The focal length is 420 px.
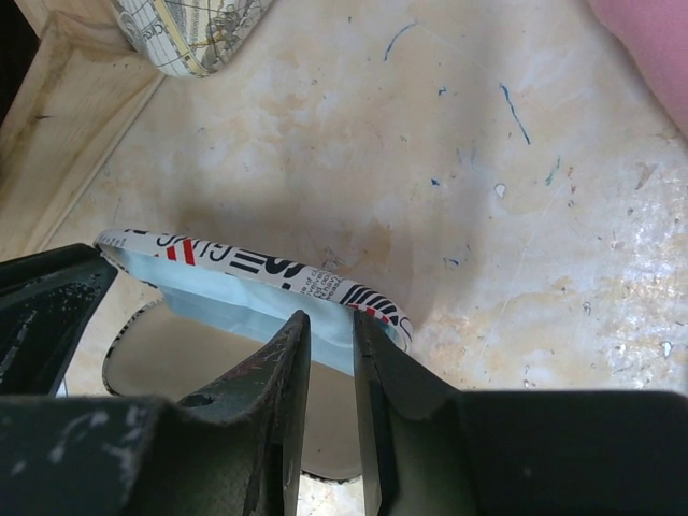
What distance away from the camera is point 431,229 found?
0.590 feet

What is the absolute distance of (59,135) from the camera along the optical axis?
0.205 metres

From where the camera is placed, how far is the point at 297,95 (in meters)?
0.190

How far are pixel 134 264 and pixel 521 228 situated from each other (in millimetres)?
173

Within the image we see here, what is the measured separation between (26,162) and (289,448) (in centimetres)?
21.2

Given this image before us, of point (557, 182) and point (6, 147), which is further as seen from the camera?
point (6, 147)

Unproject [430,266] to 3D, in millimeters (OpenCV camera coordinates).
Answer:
(38, 2, 184)

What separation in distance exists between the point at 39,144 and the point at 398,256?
7.11 inches

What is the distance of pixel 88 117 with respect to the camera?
20.7 cm

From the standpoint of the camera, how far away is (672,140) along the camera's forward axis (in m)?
0.139

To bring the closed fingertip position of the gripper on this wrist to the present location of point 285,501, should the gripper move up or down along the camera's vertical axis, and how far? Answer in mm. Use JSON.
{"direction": "down", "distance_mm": 23}

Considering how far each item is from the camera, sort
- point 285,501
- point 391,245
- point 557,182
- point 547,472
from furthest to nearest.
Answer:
point 391,245
point 557,182
point 285,501
point 547,472

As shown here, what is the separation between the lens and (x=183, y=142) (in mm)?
222

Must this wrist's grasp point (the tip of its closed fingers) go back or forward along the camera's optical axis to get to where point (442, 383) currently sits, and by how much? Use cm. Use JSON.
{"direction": "back", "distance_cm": 6.4}

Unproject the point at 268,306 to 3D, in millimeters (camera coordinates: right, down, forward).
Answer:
(-34, 20, 188)

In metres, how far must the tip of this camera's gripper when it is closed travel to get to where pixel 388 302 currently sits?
0.021

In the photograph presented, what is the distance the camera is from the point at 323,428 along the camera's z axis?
186 millimetres

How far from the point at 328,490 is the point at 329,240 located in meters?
0.147

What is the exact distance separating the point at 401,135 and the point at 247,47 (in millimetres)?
85

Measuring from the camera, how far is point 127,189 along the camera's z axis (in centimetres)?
24.8

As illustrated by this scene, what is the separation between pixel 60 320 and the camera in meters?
0.184

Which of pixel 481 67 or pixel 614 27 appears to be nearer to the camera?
pixel 614 27

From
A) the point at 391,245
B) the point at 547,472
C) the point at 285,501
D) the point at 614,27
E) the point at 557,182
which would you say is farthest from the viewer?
the point at 391,245

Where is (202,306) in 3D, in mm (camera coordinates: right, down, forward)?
(-74, 24, 219)

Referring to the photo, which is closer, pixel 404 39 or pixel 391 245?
pixel 404 39

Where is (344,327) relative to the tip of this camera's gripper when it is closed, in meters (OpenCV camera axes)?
(0.004, 0.006, 0.018)

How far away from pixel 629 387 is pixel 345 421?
11.6cm
